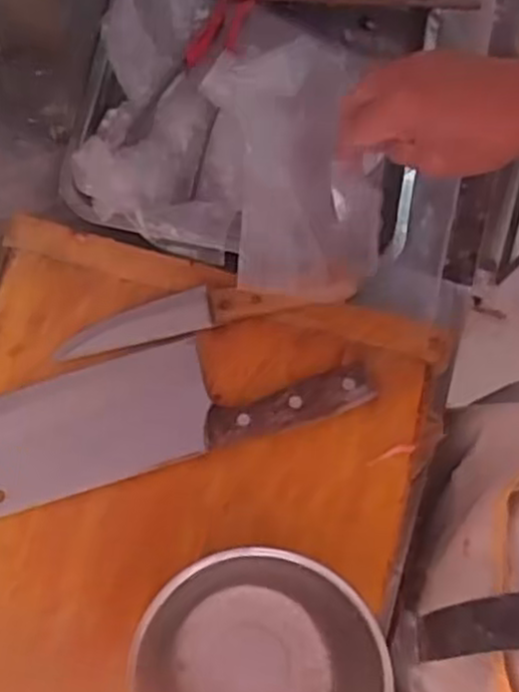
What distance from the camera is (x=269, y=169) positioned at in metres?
0.547

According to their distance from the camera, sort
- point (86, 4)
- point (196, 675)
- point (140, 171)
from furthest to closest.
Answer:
point (140, 171)
point (86, 4)
point (196, 675)

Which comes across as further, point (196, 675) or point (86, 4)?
point (86, 4)

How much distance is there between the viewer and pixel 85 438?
1.833ft

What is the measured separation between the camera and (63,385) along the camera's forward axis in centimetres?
57.1

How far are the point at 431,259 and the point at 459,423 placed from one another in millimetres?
147

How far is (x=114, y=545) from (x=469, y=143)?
37.5 cm

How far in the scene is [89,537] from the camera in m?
0.548

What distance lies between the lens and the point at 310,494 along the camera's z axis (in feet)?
1.935

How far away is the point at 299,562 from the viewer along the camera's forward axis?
495mm

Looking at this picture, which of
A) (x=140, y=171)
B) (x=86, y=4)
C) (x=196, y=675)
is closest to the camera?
(x=196, y=675)

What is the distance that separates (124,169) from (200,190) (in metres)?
0.071

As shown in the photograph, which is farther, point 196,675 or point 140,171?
point 140,171

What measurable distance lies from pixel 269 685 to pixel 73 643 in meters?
0.146

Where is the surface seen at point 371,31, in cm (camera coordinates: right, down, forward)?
(10.2, -29.8, 78.0)

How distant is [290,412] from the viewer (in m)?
0.577

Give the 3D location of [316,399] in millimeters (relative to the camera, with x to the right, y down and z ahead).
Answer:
(41, 43, 584)

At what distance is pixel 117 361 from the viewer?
0.582m

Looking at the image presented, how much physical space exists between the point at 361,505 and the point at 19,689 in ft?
0.959

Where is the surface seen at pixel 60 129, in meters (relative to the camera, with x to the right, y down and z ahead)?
(-0.171, -0.182, 0.645)

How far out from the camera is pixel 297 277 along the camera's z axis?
0.597 meters

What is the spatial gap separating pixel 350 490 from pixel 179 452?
13.7 centimetres

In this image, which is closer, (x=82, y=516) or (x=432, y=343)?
(x=82, y=516)
